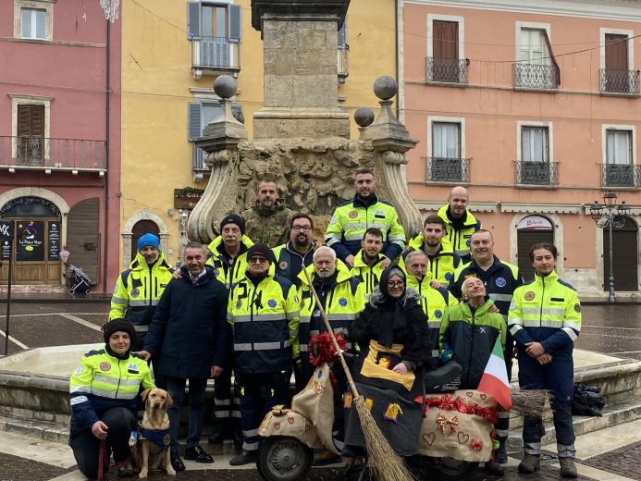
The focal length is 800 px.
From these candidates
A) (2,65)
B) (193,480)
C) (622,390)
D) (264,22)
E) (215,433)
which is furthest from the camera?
(2,65)

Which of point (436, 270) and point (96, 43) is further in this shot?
point (96, 43)

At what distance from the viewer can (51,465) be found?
572 centimetres

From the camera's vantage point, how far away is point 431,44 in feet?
99.7

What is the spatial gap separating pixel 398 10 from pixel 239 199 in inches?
915

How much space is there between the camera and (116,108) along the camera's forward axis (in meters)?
28.3

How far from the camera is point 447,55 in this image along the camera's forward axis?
100 feet

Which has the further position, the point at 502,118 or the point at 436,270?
the point at 502,118

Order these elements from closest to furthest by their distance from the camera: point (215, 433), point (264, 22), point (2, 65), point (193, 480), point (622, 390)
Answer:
point (193, 480), point (215, 433), point (622, 390), point (264, 22), point (2, 65)

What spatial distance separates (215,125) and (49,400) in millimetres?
3616

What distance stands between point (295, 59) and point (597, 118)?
81.7 feet

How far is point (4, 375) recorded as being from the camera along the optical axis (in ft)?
23.0

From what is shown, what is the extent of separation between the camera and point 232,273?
643 centimetres

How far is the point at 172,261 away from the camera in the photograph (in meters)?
28.8

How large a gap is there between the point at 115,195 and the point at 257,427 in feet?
77.6

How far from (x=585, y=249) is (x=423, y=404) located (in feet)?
90.4

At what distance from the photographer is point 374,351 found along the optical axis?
206 inches

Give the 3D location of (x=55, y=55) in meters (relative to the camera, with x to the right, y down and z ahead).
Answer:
(-9.31, -6.52, 28.04)

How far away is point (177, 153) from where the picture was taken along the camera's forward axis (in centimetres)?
2869

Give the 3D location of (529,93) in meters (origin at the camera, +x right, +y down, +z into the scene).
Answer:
(8.07, -5.66, 30.97)

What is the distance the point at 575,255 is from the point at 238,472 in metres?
27.3

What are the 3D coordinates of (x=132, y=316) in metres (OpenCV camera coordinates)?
(-1.50, 0.61, 6.34)

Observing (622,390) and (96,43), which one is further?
(96,43)
